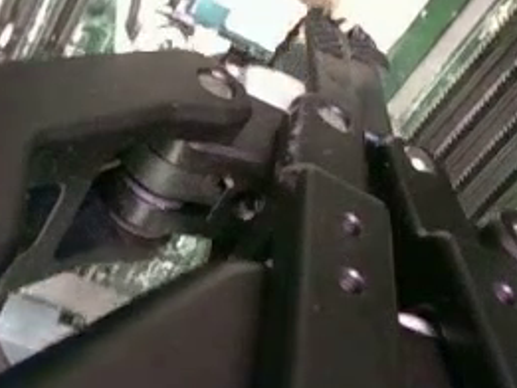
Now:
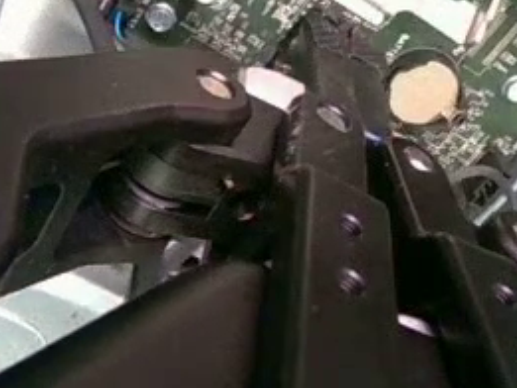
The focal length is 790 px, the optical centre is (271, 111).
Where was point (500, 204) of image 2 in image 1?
out of view
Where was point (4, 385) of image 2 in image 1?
on the gripper
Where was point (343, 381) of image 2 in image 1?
on the gripper
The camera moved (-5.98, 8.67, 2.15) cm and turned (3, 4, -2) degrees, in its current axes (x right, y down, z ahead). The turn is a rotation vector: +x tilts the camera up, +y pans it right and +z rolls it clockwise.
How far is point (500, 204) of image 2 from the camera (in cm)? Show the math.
Same point in image 1: out of view, so can't triangulate
Depth: about 23.2 cm
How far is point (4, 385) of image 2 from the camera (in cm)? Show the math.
Same point in image 1: it moves with the camera, so can't triangulate
Depth: about 6.2 cm
